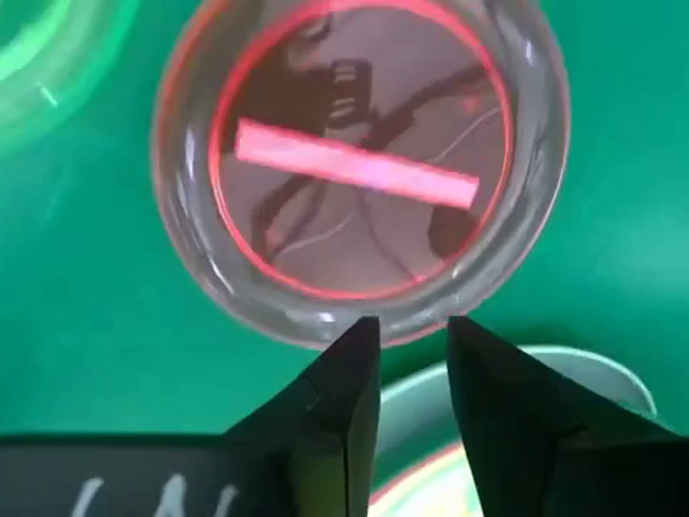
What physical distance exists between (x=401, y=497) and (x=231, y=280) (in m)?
0.141

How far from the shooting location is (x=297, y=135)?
6.84 inches

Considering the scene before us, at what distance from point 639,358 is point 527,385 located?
0.873 feet

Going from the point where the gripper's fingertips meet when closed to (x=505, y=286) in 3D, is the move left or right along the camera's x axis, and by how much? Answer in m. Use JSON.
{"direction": "right", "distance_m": 0.065}

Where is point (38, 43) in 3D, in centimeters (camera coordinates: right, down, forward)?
(-9.2, -6.5, 14.5)

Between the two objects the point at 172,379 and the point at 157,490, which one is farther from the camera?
the point at 172,379

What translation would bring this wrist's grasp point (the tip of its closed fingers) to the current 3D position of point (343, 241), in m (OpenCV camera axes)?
(-0.016, -0.027, 0.090)

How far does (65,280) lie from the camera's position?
0.181m

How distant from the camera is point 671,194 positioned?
225 mm

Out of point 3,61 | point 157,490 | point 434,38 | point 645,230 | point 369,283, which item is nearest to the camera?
point 157,490

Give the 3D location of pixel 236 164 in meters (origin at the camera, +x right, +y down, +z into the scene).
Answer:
(-0.040, -0.035, 0.174)

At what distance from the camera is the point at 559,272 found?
232mm

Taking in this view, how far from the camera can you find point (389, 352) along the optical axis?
230 mm

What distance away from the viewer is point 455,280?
0.722 ft

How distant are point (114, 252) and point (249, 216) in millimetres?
52

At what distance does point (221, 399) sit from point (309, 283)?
7.4cm

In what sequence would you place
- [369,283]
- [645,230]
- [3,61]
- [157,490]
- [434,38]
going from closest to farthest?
[157,490]
[3,61]
[434,38]
[369,283]
[645,230]

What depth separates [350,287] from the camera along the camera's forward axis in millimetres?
209

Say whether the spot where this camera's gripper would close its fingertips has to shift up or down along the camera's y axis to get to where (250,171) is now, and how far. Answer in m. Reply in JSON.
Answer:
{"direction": "up", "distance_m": 0.053}

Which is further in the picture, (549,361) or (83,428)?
(549,361)

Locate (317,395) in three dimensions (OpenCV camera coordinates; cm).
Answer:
(-0.4, 2.0, 6.8)

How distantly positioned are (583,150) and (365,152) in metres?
0.101

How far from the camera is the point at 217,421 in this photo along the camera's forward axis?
230 millimetres

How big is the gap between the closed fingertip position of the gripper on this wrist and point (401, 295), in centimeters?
10.8

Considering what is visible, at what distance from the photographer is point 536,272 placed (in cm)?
22.9

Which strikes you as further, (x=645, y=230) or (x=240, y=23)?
(x=645, y=230)

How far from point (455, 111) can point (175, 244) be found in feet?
0.397
